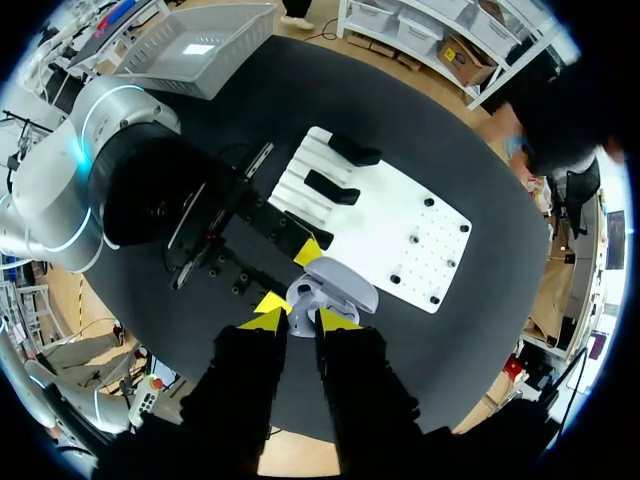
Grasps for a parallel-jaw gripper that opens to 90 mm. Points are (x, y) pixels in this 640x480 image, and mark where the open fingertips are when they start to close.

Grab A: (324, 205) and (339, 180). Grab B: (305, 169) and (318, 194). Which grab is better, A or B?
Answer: A

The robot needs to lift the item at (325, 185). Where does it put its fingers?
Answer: [[322, 205], [337, 177]]

